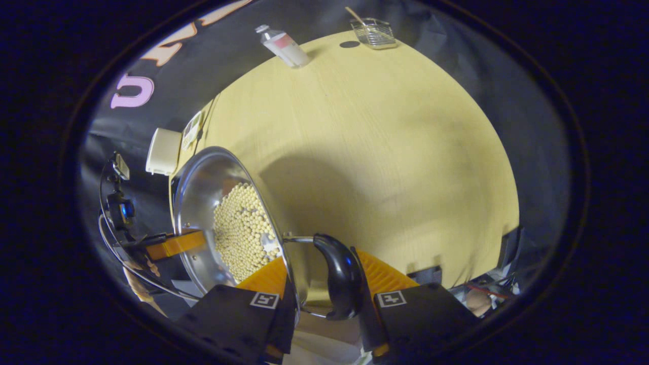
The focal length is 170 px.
The spot at (287, 94) — depth?

approximately 29.8 cm

how far away is the pot near (203, 187) from the camera in this shot

approximately 21.6 cm

What's the camera's distance to the spot at (274, 77)?

approximately 33.0 cm

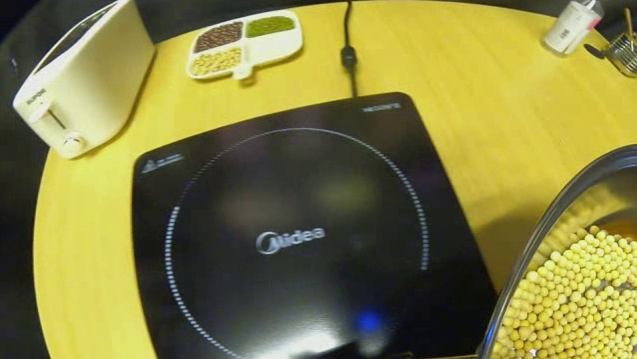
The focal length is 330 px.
The spot at (308, 49) — depth?

approximately 40.7 cm

how far away is the spot at (327, 321) from the camera in this shot

approximately 19.7 cm

What's the camera's distance to the spot at (626, 91)?

approximately 38.8 cm

